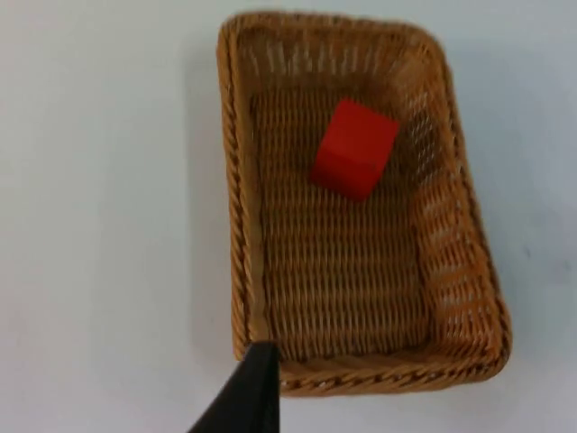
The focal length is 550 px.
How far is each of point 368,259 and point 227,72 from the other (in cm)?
17.5

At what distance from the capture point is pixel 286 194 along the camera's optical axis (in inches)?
17.12

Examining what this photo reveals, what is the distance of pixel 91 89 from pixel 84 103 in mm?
14

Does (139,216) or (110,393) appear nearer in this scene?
(110,393)

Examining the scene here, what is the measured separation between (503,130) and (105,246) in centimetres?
36.8

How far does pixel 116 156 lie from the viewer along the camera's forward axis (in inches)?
17.17

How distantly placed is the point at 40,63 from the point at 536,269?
0.444 m

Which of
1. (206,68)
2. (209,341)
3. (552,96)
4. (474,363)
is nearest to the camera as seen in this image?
(474,363)

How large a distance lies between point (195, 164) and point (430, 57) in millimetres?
212

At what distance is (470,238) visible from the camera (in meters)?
0.398

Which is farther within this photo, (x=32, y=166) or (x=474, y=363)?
(x=32, y=166)

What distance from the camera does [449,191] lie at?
0.418 meters

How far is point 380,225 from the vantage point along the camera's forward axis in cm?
43.9

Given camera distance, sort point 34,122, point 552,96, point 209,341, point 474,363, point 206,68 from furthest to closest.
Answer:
point 552,96 > point 206,68 > point 34,122 > point 209,341 > point 474,363

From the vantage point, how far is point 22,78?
0.447m

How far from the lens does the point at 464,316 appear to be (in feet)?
1.294

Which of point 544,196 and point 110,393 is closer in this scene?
point 110,393

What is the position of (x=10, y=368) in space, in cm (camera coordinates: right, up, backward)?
(-18.4, -9.3, -36.4)

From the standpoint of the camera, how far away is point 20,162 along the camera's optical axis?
420 mm

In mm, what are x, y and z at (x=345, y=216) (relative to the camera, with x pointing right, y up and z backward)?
(42, 8, -435)

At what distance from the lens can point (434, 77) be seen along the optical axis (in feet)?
1.489

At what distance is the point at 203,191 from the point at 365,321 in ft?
0.529

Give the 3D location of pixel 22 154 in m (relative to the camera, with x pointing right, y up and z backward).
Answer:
(-0.204, 0.054, -0.422)
